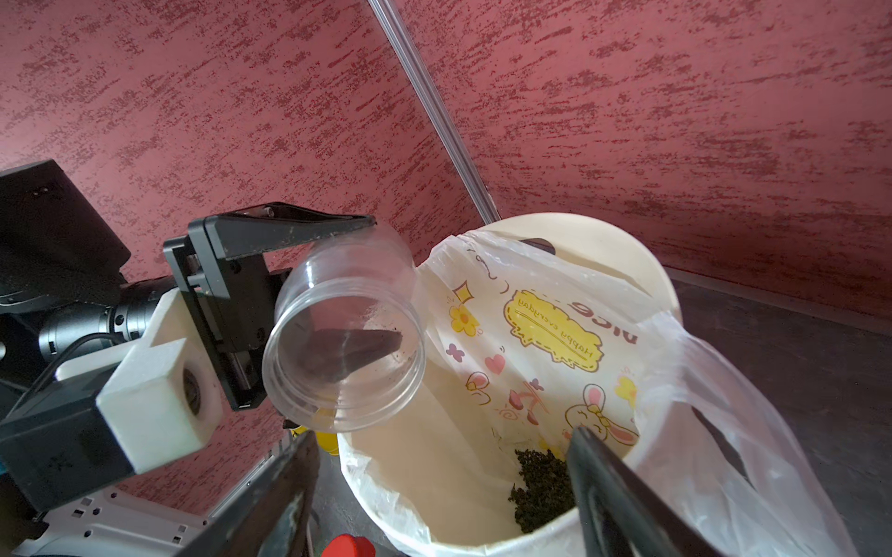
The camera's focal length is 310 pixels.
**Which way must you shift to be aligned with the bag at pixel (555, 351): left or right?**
Right.

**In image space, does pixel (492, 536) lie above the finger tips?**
No.

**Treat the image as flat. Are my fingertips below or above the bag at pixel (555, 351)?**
Below.

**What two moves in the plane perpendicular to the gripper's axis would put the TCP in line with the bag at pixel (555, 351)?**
Right: 4.9 inches; down: 5.4 inches.

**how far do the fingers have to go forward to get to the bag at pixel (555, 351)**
8.2 inches.

